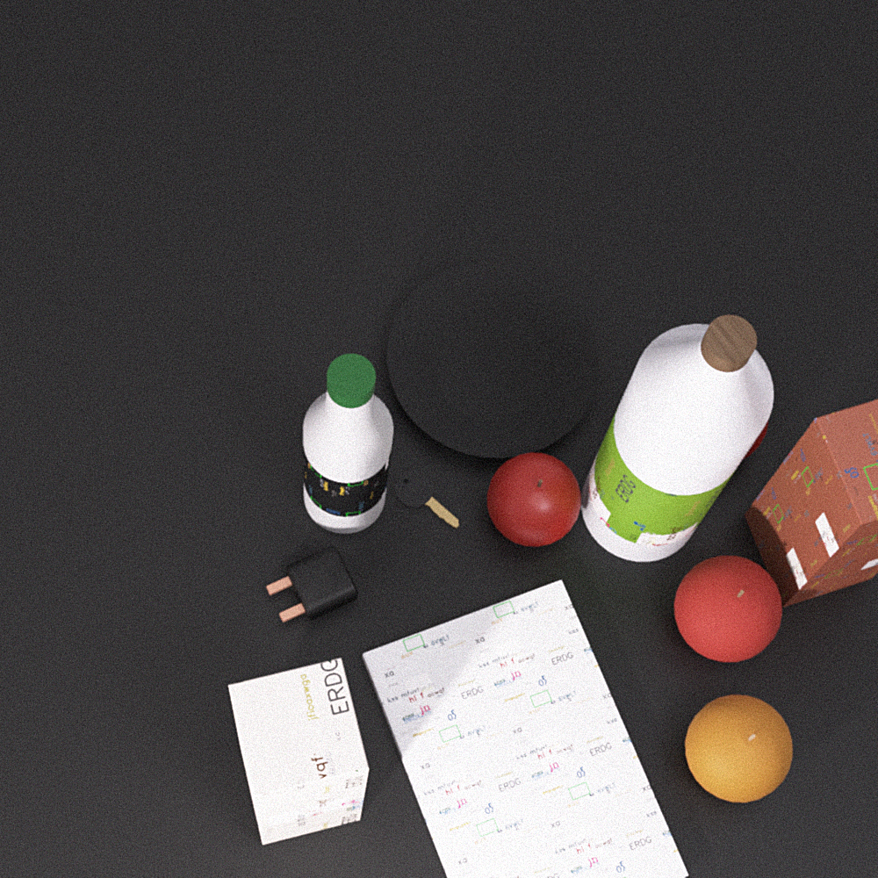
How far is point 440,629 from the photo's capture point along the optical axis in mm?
1281

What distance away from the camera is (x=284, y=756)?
1.051 metres

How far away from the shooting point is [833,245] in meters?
1.424

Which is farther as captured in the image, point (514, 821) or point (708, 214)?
point (708, 214)

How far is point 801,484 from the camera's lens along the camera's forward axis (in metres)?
1.209

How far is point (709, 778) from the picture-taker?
4.010 ft

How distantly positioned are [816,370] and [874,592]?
17.9 cm

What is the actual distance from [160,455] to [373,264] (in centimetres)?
22.3

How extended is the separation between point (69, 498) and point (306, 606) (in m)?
0.195

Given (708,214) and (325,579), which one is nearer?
(325,579)

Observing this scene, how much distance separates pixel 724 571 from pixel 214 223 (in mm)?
475

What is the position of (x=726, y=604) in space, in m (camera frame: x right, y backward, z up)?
(0.199, -1.244, -0.114)

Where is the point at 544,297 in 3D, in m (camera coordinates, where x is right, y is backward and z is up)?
(0.081, -1.376, 0.108)

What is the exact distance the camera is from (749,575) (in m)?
1.255

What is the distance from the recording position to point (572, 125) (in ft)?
4.744

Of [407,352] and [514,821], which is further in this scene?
[407,352]

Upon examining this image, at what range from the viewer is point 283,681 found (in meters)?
1.066
